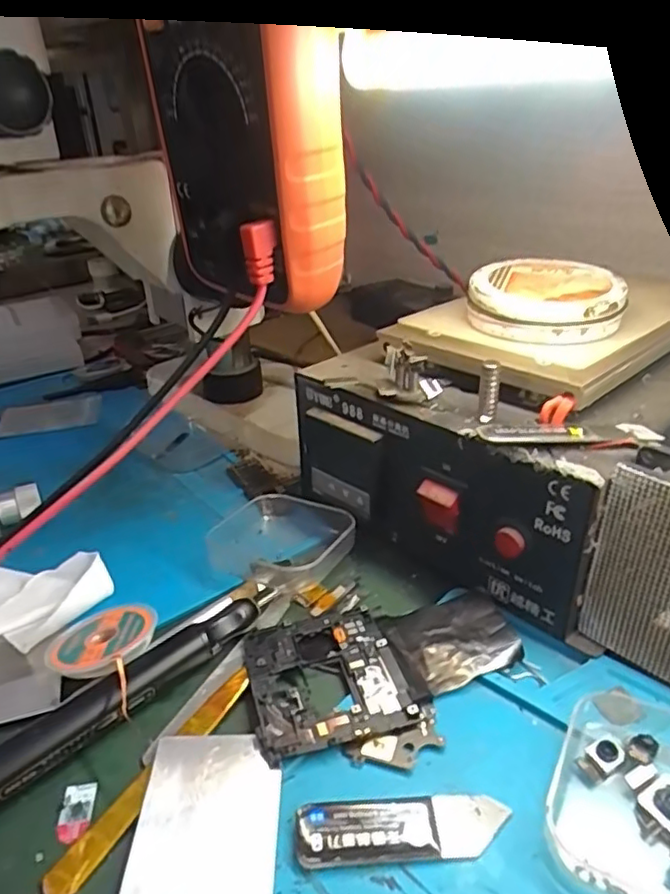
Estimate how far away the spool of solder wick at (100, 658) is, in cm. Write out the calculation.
Opposite edges: (152, 609), (121, 713)
Physical size across the line of sight ≈ 4.6 cm
Size in pixels = √((152 - 121)² + (713 - 609)²) = 109 px
Focal length ≈ 630 px
Distance from the camera = focal length · physical size / size in pixels = 630 · 4.6 / 109 = 26.6 cm
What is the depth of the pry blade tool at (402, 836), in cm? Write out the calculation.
Opposite edges: (294, 836), (506, 822)
Physical size across the line of sight ≈ 6.7 cm
Size in pixels = √((506 - 294)² + (836 - 822)²) = 212 px
Distance from the camera = focal length · physical size / size in pixels = 630 · 6.7 / 212 = 19.9 cm
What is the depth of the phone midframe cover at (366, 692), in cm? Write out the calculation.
Opposite edges: (250, 695), (522, 656)
Physical size across the line of sight ≈ 11.3 cm
Size in pixels = √((522 - 250)² + (695 - 656)²) = 275 px
Distance from the camera = focal length · physical size / size in pixels = 630 · 11.3 / 275 = 25.9 cm
